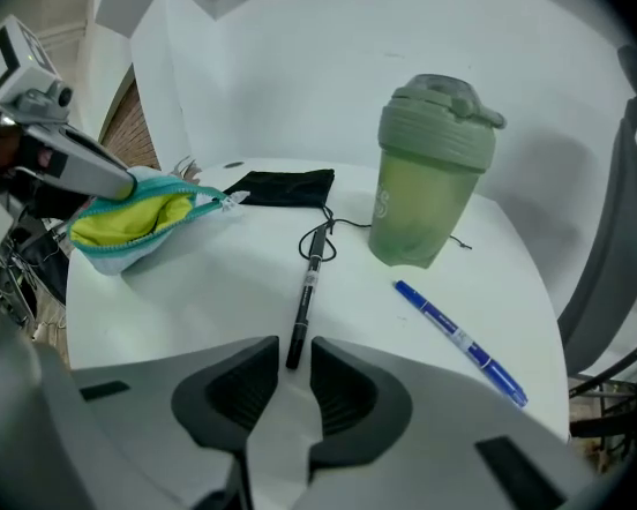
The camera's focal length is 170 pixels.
distance from camera to pixel 285,119?
Options: 207mm | 989mm | 453mm | 2163mm

453mm

Now find how far pixel 285,119 is from pixel 171,337.
Options: 239mm | 379mm | 601mm | 150mm

601mm

Find out if pixel 171,337 is farther than 200mm from the camera
Options: Yes | No

No

Measured from the camera, is pixel 344,172 farther than pixel 398,291?
Options: No | Yes

Yes

How distant is pixel 398,291 from pixel 461,270?
Options: 85mm | 138mm | 223mm | 52mm

85mm

